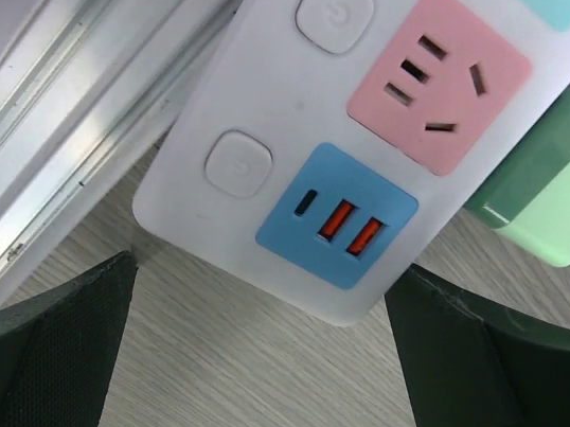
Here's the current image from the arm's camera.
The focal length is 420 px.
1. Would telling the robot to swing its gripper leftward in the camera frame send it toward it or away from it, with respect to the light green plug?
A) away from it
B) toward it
A
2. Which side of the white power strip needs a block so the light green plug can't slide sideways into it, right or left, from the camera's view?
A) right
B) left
A
